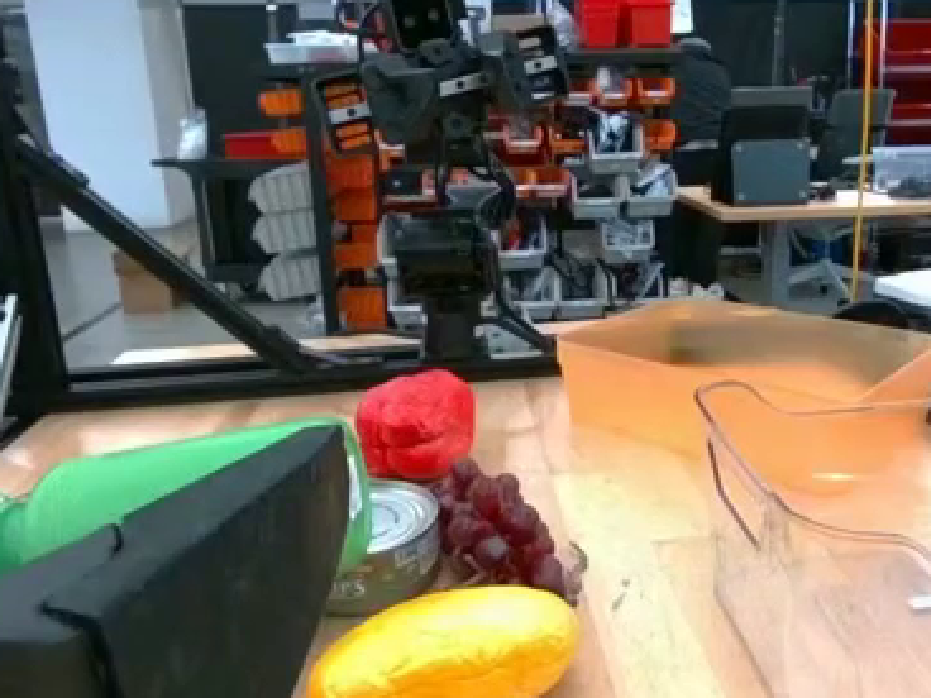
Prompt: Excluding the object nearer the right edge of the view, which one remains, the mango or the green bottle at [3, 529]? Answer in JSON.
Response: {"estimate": "the green bottle"}

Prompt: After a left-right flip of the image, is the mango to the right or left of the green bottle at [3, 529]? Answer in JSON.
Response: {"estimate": "left"}

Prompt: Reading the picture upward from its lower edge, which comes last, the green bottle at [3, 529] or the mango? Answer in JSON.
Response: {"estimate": "the green bottle"}

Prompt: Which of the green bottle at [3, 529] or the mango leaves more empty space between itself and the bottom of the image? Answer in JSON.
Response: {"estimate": "the green bottle"}

